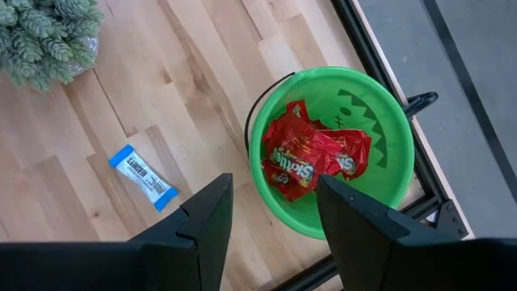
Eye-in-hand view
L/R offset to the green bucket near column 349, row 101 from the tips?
3.8 inches right.
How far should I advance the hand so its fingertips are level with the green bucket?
8.0 inches.
